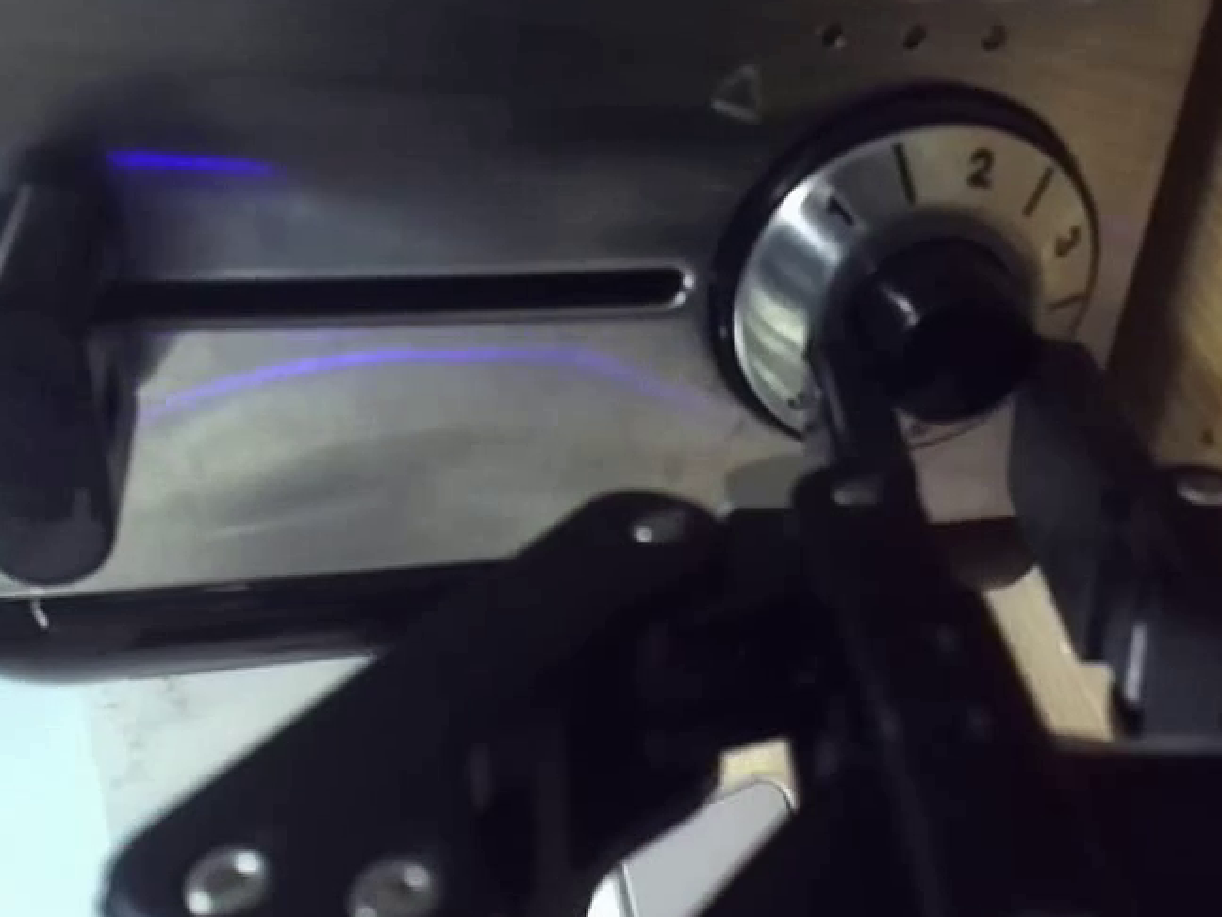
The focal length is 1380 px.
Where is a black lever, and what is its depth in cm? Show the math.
Pixel: (34, 370)
Opposite edges: (16, 180), (56, 581)
Span in pixels = sqrt((56 - 16)^2 + (581 - 180)^2) = 403 px
Physical span: about 4.2 cm
Distance = focal length * physical span / span in pixels = 1380 * 4.2 / 403 = 14.4 cm
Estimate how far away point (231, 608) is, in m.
0.182
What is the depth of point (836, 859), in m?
0.086
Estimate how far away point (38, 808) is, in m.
2.694
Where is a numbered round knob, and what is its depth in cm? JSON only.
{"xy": [930, 229], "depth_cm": 16.0}
